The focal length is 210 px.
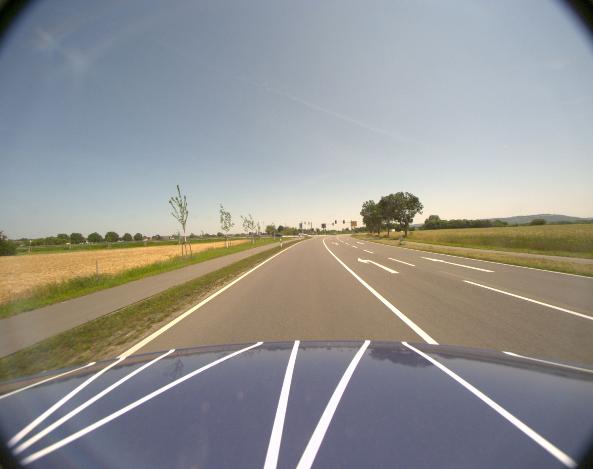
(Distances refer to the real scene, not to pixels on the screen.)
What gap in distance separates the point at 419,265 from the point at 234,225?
23181 millimetres

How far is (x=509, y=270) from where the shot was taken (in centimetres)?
861

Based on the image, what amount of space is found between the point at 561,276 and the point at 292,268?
983cm

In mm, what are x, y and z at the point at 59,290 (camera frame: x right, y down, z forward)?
(-9662, 2164, 8437)

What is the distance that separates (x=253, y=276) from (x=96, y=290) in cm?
695

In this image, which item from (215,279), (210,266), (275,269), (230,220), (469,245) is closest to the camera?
(215,279)

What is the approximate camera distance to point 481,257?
12341 millimetres

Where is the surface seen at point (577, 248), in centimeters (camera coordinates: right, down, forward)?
(1715, 73, 1275)

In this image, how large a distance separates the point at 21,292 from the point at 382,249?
71.4ft

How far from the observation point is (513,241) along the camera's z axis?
17.1m

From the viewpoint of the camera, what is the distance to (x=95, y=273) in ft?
32.6

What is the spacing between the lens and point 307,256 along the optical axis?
14.9m

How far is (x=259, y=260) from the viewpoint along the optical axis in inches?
508

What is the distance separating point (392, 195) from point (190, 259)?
3633 cm

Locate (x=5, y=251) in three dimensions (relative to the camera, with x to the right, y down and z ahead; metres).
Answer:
(-70.19, 3.60, 50.00)

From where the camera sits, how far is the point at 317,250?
19.7 metres

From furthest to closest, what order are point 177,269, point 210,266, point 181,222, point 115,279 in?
1. point 181,222
2. point 210,266
3. point 177,269
4. point 115,279

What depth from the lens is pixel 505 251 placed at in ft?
51.9

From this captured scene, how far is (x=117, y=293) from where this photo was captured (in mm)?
8524

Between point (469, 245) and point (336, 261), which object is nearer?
point (336, 261)

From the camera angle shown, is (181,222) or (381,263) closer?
(381,263)

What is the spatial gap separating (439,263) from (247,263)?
10.3 meters

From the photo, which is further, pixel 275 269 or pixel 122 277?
pixel 122 277
